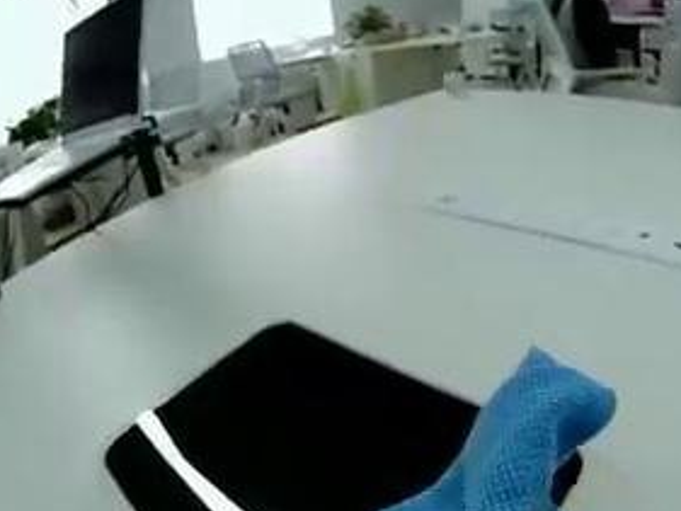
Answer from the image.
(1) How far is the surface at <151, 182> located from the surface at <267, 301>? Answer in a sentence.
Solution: It comes to 691 mm.
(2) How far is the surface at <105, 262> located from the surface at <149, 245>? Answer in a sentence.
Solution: It comes to 61 mm.
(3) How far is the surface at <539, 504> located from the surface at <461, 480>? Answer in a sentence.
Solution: It comes to 31 mm.
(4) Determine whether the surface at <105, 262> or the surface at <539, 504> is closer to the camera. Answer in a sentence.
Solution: The surface at <539, 504> is closer.
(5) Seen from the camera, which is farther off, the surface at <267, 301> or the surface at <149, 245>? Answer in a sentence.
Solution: The more distant is the surface at <149, 245>.
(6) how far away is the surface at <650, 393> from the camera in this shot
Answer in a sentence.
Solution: The surface at <650, 393> sits about 218 mm away.
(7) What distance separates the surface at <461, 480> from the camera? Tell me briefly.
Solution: Roughly 124 mm from the viewpoint.
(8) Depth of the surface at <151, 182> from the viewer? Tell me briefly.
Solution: About 978 mm from the camera.
